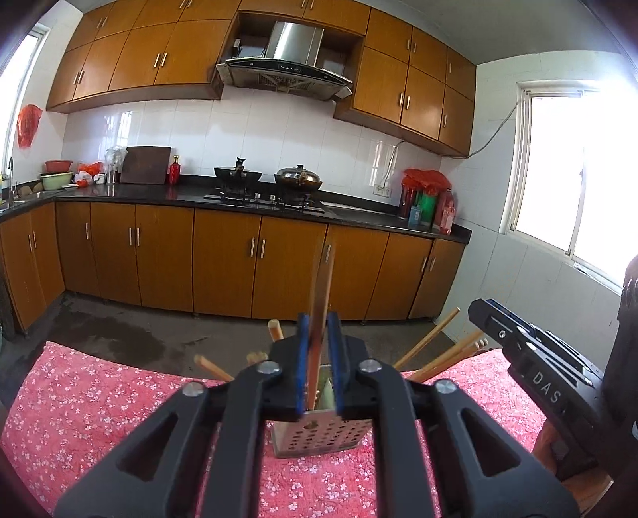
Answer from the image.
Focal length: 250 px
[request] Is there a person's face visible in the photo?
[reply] No, no face can be seen.
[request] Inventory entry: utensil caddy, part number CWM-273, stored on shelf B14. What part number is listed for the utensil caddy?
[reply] CWM-273
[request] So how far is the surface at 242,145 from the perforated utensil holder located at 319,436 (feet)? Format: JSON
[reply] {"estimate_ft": 6.0}
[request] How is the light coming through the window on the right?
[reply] Very bright and overexposed
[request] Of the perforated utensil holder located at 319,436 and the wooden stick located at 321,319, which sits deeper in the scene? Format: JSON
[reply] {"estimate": "perforated utensil holder"}
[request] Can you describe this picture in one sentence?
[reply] A gripper reaches toward a holder of wooden-handled utensils on a pink floral cloth, in a kitchen with brown cabinets, a dark counter and a stove under a range hood.
